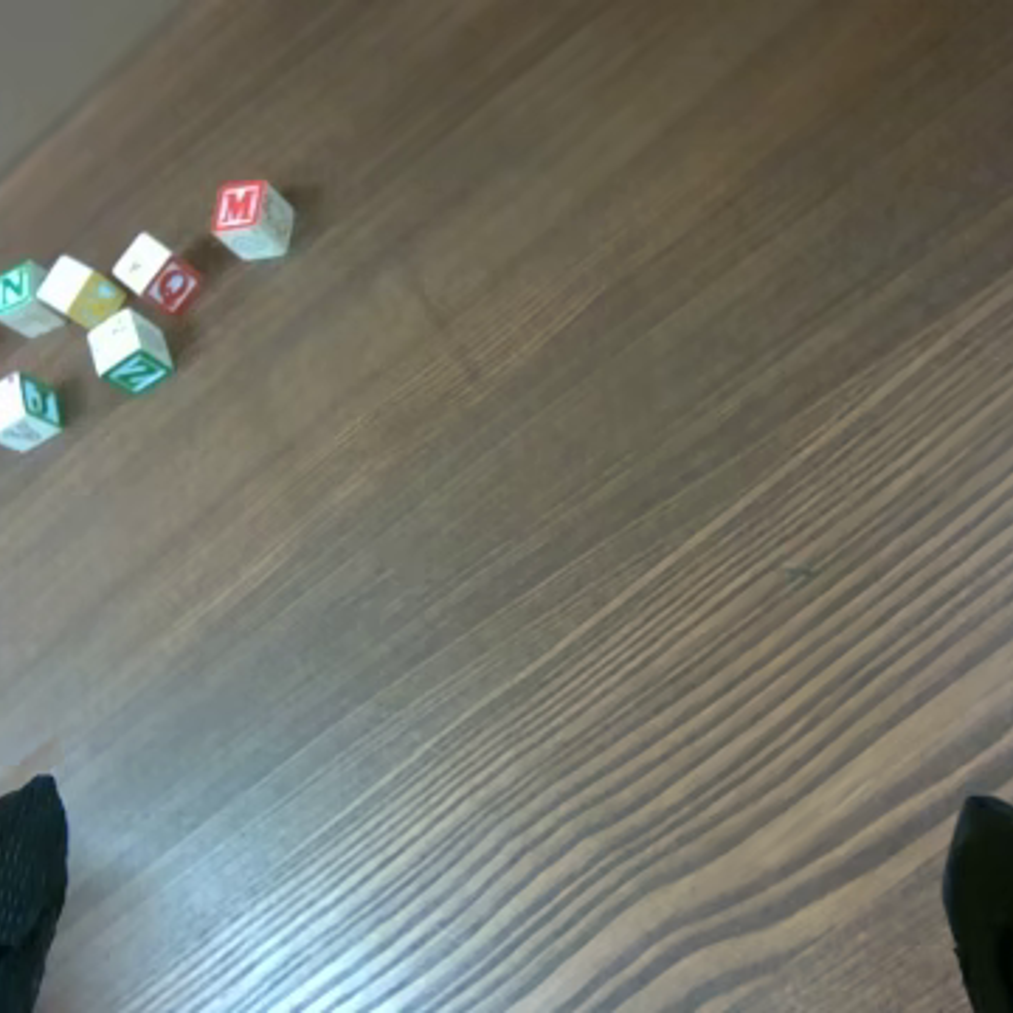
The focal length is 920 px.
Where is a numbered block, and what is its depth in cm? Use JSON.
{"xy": [254, 215], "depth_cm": 49.5}
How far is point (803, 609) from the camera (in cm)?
36.6
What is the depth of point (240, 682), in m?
0.445
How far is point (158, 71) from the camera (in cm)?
60.3
